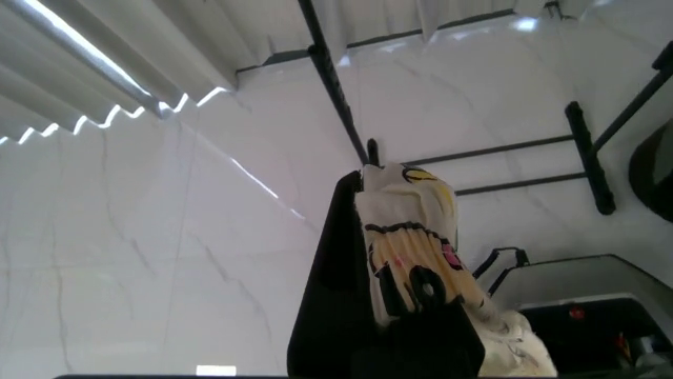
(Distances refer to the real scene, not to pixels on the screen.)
What is the Euclidean distance between point <147, 305> and point <609, 136>? Tell me briefly.
Answer:
Looks like 1.72 m.
whether point <465, 116> is farther from the viewer than point <221, 103>
True or false?
Answer:
False.
Is it more than 3 m from the camera to point <271, 51>? True or false?
Answer:
False.
Which one is more distant from the lens: point <609, 136> or point <215, 56>? Tell me briefly.
Answer:
It's point <215, 56>.
What's the camera depth reading for point <208, 181>? Tell me briefly.
Answer:
Roughly 1.51 m from the viewpoint.
Does point <147, 305> lie beyond 3.4 m of the camera? True or false?
Answer:
False.
